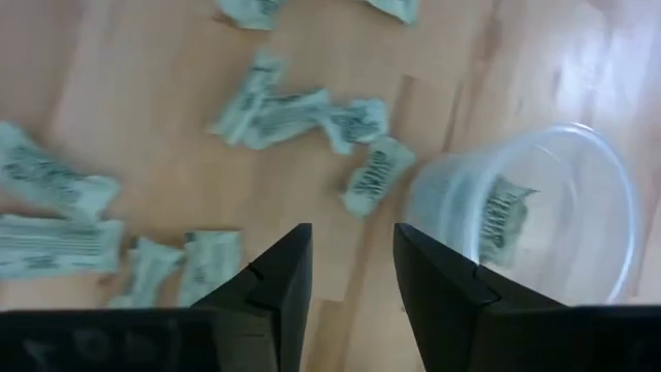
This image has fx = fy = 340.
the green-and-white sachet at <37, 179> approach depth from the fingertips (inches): 2.0
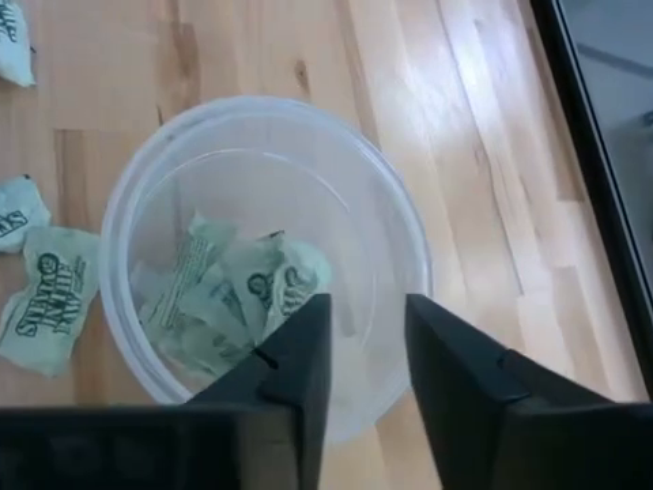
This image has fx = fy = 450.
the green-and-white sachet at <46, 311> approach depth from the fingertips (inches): 1.8
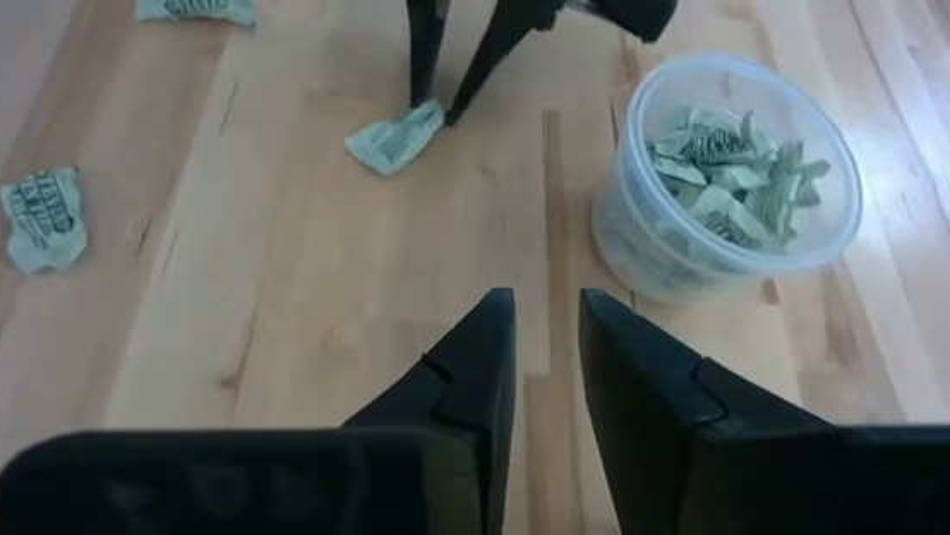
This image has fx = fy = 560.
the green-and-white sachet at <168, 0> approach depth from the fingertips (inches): 8.7
